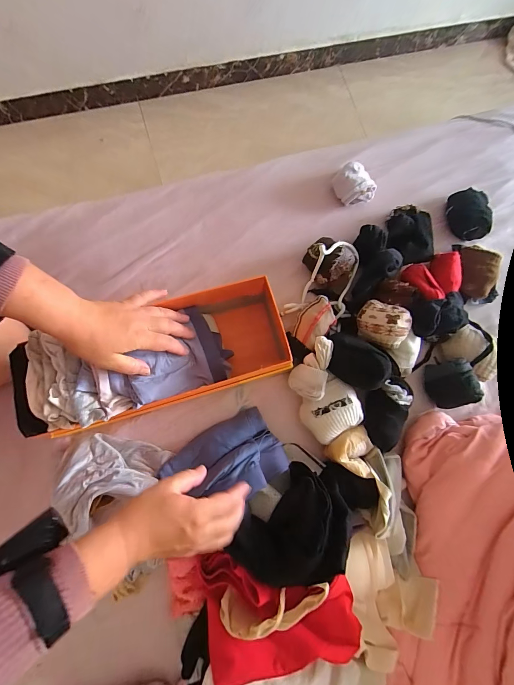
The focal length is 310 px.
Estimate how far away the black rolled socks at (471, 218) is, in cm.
57.0
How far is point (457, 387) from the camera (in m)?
0.492
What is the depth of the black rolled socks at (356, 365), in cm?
47.0
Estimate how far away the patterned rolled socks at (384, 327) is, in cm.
48.4
